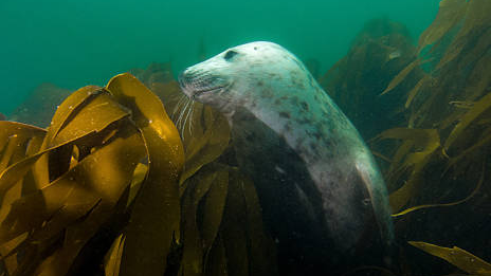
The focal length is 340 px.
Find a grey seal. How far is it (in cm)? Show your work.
Pixel: (296, 143)
Endpoints: (220, 54), (385, 244)
Size in pixels = sqrt((385 - 220)**2 + (244 - 54)**2) = 252 px
Real size ~ 92.5 cm
Depth = focal length * real size / size in pixels = 340 * 92.5 / 252 = 124.8 cm
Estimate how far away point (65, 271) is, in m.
0.79
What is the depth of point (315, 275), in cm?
120.1
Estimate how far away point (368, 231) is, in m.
1.19
